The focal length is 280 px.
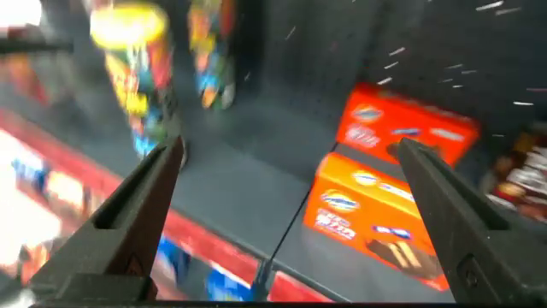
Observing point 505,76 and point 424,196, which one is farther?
point 505,76

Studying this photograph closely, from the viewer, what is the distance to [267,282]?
32.0 centimetres

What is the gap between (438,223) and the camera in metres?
0.092

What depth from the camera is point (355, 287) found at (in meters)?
0.303

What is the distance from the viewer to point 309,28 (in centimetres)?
42.8

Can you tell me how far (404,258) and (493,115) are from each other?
0.771 feet

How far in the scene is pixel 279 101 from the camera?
535 mm

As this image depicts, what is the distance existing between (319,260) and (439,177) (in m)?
0.253

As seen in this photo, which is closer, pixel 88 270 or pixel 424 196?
pixel 88 270

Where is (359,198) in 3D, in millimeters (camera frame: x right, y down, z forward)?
(86, 46, 277)

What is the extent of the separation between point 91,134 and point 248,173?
26.3cm

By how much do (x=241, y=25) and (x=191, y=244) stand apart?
1.178 ft

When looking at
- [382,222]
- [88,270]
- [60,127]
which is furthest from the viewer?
[60,127]

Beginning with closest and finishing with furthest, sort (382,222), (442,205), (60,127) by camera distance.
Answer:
(442,205) < (382,222) < (60,127)

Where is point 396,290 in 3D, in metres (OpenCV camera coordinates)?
(0.136, 0.152, 0.306)

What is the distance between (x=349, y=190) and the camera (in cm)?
27.7

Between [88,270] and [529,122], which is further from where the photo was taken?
[529,122]

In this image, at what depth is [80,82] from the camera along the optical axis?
0.543 meters

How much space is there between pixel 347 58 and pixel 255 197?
0.814 ft

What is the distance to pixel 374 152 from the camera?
451 mm

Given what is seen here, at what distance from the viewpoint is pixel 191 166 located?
40.9 cm

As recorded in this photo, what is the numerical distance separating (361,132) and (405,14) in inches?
6.70

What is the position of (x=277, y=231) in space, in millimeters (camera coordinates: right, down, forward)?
(6, 98, 345)
